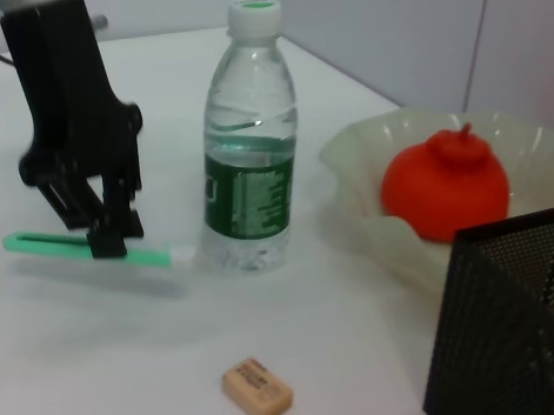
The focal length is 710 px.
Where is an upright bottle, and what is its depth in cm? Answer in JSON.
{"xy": [248, 138], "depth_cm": 43.5}
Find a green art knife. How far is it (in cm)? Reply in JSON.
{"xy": [67, 249], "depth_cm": 43.3}
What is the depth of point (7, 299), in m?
0.45
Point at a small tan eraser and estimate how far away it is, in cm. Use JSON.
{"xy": [258, 387], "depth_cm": 37.0}
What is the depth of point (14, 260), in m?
0.49
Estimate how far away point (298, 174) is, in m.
0.60
